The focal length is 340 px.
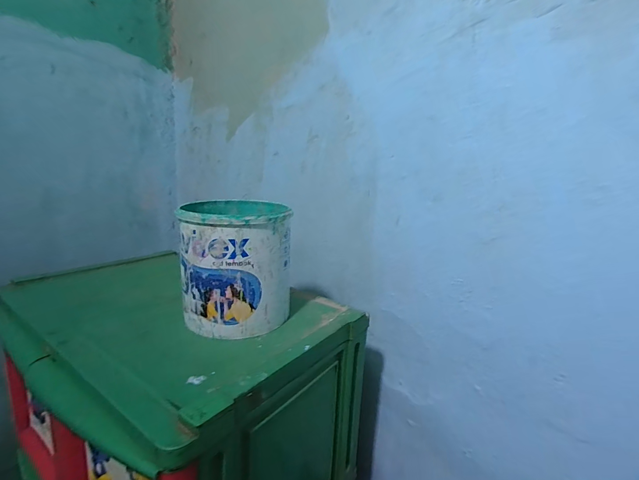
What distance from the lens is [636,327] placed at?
18.33 inches

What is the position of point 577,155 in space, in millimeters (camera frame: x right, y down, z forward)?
(373, -122, 485)

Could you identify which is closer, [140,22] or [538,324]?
[538,324]

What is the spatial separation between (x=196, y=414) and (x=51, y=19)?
109.0 cm

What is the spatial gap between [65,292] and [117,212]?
0.45m

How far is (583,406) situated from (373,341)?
36.4 centimetres

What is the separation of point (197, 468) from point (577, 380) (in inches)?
21.66

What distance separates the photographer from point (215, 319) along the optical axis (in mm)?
496

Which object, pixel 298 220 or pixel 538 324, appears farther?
pixel 298 220

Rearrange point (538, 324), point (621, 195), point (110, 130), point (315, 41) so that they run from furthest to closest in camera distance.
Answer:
point (110, 130)
point (315, 41)
point (538, 324)
point (621, 195)

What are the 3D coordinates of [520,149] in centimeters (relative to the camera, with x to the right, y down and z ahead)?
(31.5, -14.2, 52.6)

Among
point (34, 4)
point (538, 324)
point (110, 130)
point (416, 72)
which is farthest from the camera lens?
point (110, 130)

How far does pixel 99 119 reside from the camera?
1003mm

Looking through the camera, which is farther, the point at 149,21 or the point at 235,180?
the point at 149,21

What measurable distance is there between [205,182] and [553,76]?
0.92m

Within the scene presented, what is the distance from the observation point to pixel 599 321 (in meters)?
0.49

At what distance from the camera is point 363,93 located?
2.216ft

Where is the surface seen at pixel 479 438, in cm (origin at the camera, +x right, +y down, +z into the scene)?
(29.3, 36.3, 61.4)

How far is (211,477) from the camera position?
341mm

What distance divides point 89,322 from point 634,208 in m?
0.89

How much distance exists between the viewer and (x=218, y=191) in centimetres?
101.1

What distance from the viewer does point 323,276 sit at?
2.652ft

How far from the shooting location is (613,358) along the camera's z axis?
0.48 meters
